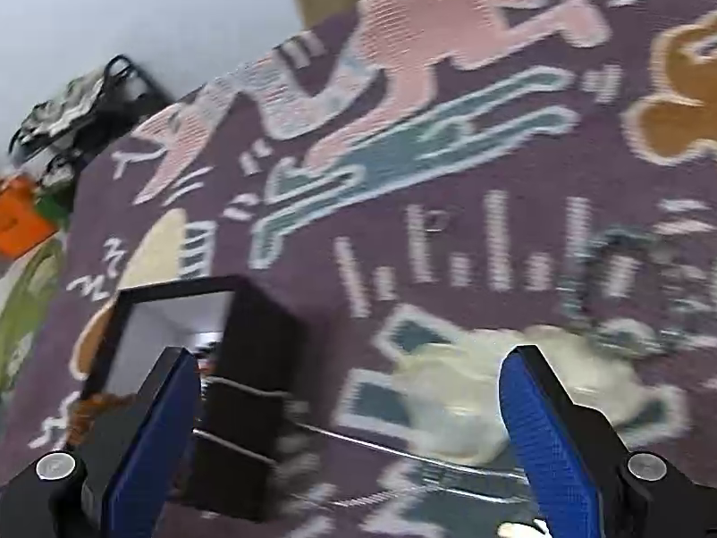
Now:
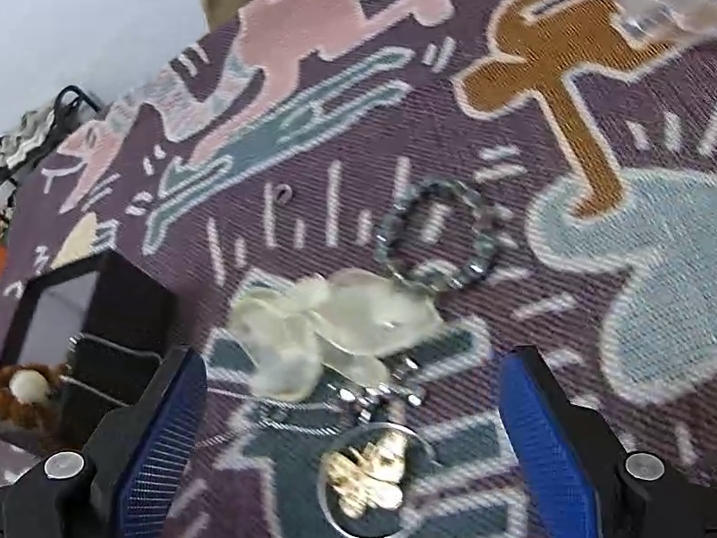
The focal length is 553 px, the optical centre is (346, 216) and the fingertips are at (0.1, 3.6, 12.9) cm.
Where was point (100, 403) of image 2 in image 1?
[227, 454]
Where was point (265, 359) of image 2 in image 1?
[432, 415]
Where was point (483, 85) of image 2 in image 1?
[657, 126]
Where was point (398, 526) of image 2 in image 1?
out of view
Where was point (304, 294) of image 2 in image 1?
[485, 347]
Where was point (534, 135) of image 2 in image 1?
[714, 190]
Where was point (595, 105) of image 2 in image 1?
out of view
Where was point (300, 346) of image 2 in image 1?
[480, 405]
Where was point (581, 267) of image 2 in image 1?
out of view
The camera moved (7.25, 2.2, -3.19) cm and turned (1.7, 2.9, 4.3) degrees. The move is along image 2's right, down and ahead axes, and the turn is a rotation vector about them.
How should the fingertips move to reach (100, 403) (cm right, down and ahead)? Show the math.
In image 1: (227, 454)
Lens distortion: too large to triangulate
Depth by eye ≈ 25.9 cm
Right of the camera ≈ -13.0 cm
Down from the camera ≈ 9.9 cm
From the fingertips = (right, down, depth) − fingertips = (-13.0, 9.9, 25.9) − (0.1, 3.6, 12.9) = (-13.1, 6.3, 13.0) cm
Would the fingertips close on that exact spot? no
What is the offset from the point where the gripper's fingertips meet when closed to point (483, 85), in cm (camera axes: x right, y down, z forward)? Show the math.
In image 1: (657, 126)
Lens distortion: too large to triangulate
Depth by eye ≈ 30.6 cm
Right of the camera ≈ 7.9 cm
Down from the camera ≈ -7.6 cm
From the fingertips = (right, down, depth) − fingertips = (7.9, -7.6, 30.6) − (0.1, 3.6, 12.9) = (7.8, -11.2, 17.7) cm
Would the fingertips close on that exact spot? no
